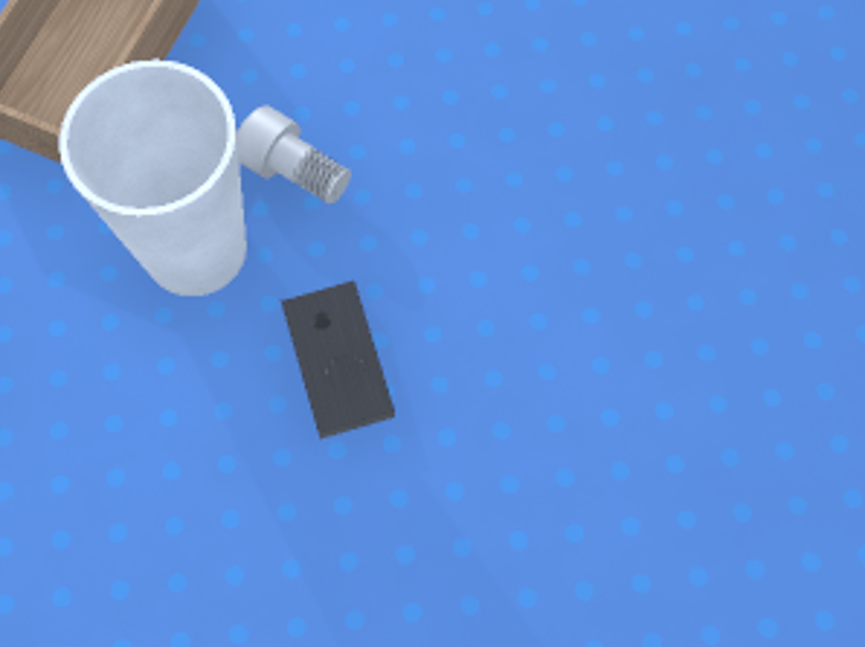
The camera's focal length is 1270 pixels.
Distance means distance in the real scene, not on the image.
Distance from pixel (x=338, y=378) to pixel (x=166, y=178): 12 cm
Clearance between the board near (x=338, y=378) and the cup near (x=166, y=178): 3 cm
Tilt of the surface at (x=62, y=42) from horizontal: 0 degrees
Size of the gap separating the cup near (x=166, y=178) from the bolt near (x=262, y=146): 2 cm
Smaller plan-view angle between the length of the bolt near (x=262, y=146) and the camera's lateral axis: 34 degrees
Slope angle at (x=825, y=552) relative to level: 0 degrees
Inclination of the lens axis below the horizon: 70 degrees
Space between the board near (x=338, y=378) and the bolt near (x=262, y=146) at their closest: 4 cm
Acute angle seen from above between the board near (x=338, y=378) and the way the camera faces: 18 degrees
